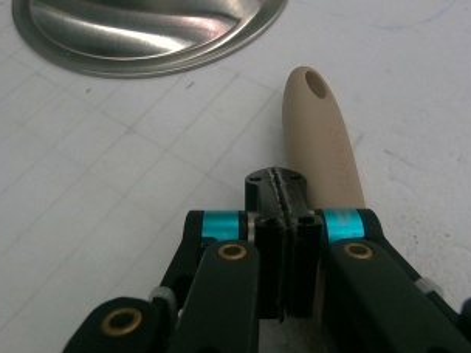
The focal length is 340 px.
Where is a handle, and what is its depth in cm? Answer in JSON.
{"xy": [319, 150], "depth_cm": 9.0}
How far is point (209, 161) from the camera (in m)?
0.125
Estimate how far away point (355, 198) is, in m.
0.088
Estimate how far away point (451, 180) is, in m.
0.117
